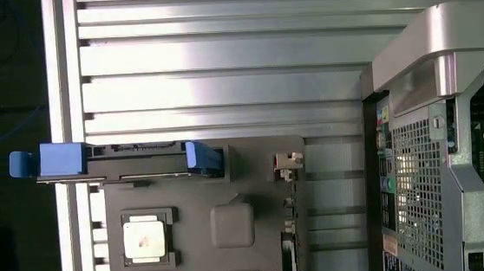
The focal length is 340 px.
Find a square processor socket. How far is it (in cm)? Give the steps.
Position in the image: (143, 233)
Edges: (143, 218), (145, 262)
Size in the image = sqrt((145 - 143)^2 + (262 - 218)^2) = 44 px
Actual size: about 4.8 cm
Distance = focal length * actual size / size in the image = 340 * 4.8 / 44 = 37.1 cm
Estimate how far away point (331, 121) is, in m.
0.381
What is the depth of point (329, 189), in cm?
38.3
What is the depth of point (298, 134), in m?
0.380
